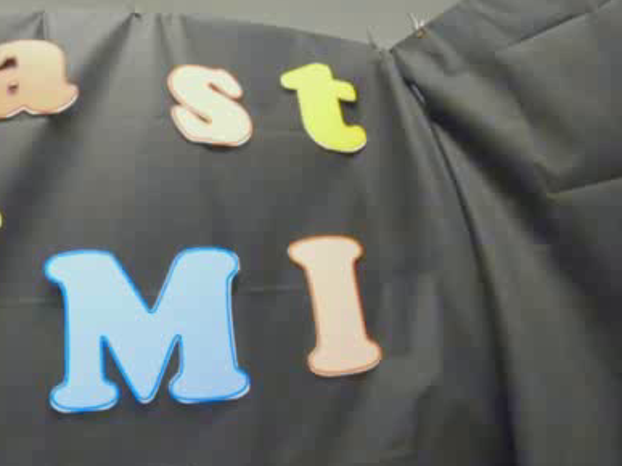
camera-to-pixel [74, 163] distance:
38 inches
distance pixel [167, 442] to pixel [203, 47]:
42 inches
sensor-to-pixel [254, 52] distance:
52 inches
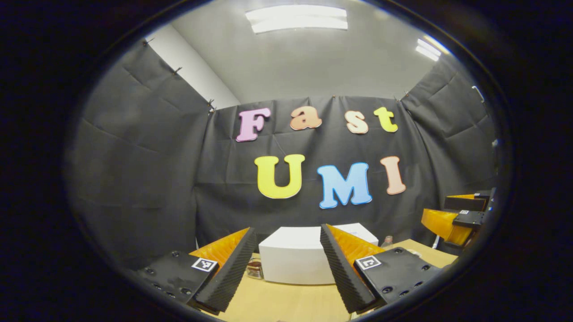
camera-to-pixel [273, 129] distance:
45 inches
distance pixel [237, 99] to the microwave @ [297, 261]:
133 inches
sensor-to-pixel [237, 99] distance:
111 inches
